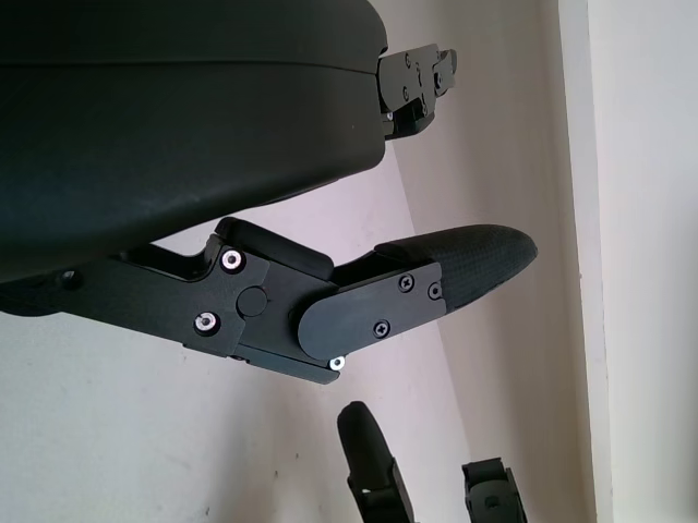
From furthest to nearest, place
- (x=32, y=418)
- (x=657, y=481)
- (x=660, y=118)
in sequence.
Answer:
1. (x=657, y=481)
2. (x=660, y=118)
3. (x=32, y=418)

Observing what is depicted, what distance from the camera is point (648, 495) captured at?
1.804 feet

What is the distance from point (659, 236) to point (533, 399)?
26.0 cm

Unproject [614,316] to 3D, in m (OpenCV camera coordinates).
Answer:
(0.291, 0.064, 0.464)

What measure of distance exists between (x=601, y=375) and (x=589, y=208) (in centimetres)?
19.5

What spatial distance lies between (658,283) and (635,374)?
0.116m

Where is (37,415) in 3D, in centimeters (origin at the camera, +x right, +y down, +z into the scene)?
(-9.9, 5.0, 13.5)

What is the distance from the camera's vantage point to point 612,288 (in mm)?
453

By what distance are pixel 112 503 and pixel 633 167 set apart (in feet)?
1.549

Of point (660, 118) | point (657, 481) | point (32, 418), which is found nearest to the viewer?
point (32, 418)

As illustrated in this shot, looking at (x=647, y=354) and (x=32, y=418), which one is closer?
(x=32, y=418)

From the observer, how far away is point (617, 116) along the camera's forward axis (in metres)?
0.393

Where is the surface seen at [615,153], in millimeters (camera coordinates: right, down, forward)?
(255, -100, 404)

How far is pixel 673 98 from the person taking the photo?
14.96 inches

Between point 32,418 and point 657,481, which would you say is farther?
point 657,481

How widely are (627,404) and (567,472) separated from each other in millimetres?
161

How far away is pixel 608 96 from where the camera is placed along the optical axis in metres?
0.389

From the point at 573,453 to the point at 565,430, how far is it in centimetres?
4.2

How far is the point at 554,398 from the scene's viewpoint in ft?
1.819

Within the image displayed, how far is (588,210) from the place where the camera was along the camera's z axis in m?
0.419

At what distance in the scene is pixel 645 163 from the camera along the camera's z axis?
403mm

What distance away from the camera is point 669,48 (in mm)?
367
